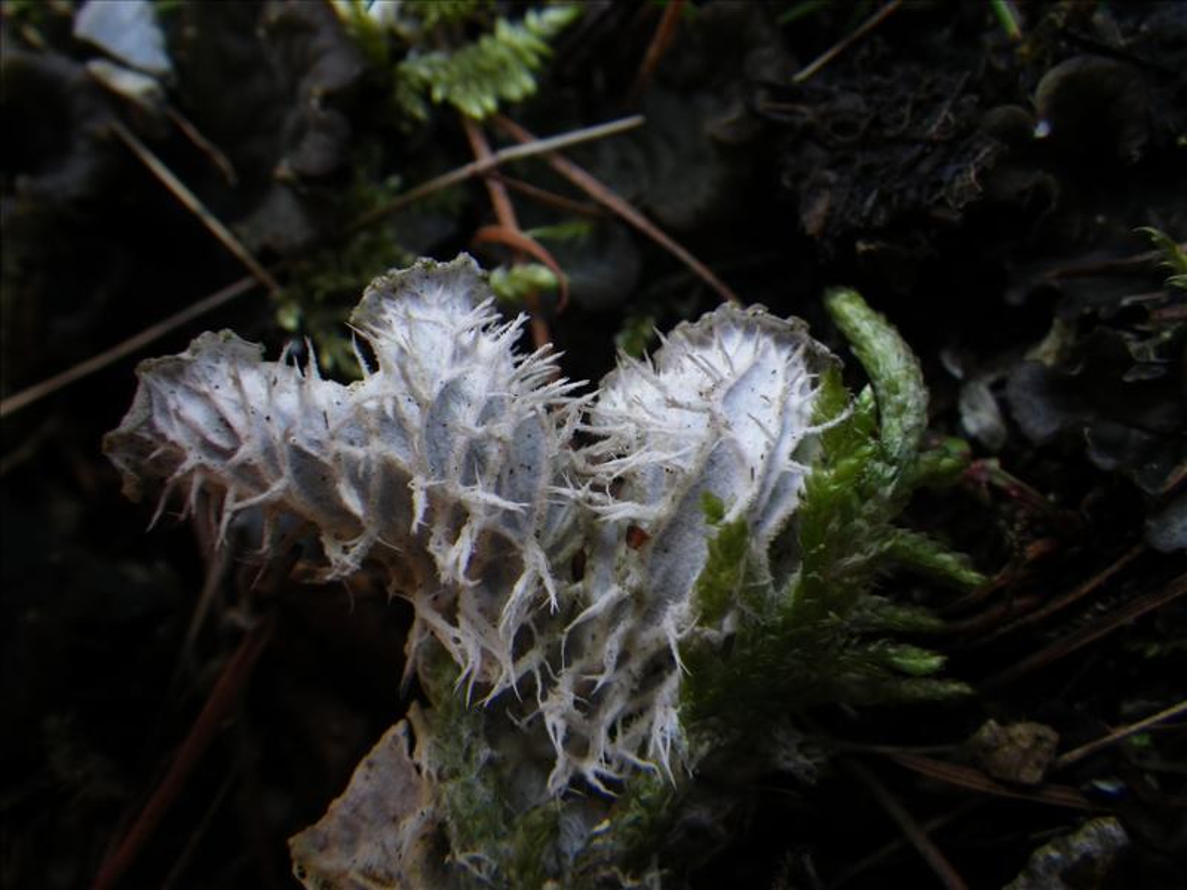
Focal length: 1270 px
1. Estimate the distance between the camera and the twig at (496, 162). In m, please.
I'd estimate 0.089 m.
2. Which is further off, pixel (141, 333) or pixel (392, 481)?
I'd go with pixel (141, 333).
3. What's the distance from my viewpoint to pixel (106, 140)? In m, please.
Estimated at 0.092 m.
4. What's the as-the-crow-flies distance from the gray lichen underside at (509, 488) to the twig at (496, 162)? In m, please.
approx 0.032 m
